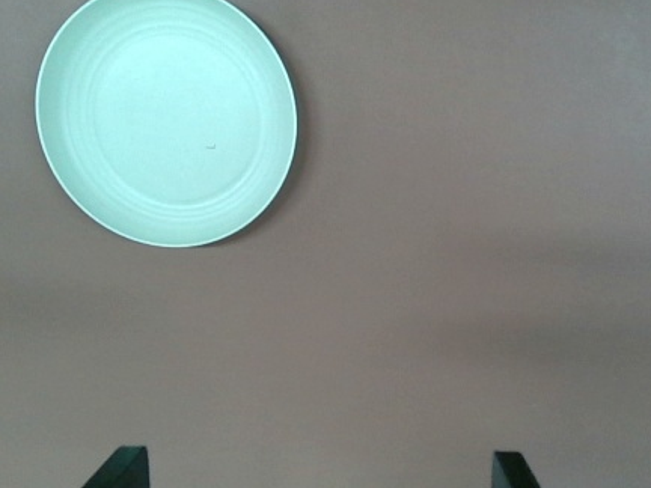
Prompt: Using the camera on my hand, how far up or down is the empty mint green plate seen at (165,115) from where I point?
Response: Estimate: 138 millimeters up.

Prompt: In the direction the fingers point, how far is the empty mint green plate seen at (165,115) ahead of the jaws?
Response: It's 381 millimeters.

Prompt: Is the empty mint green plate seen at (165,115) to the gripper's left or to its right?
Response: It's left for the empty mint green plate seen at (165,115).

